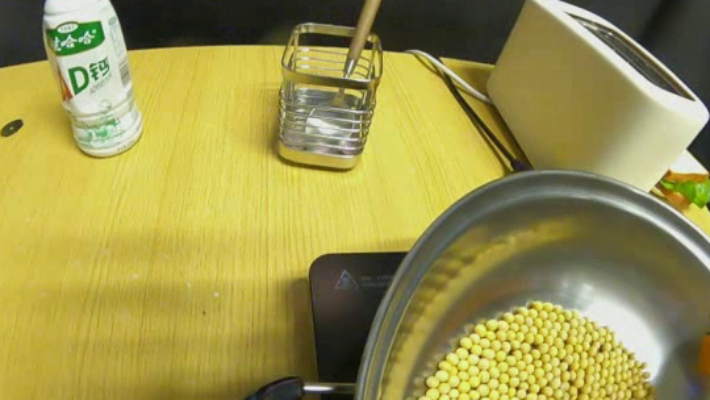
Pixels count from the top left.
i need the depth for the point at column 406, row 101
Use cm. 48.1 centimeters
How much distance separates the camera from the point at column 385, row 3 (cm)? 53.5 centimeters
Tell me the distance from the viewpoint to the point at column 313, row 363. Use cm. 24.8 centimeters
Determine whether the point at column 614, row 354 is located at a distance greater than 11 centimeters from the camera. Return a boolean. true
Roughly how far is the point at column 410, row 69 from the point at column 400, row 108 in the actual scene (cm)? 11.5 centimeters
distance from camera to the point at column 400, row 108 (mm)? 468 millimeters
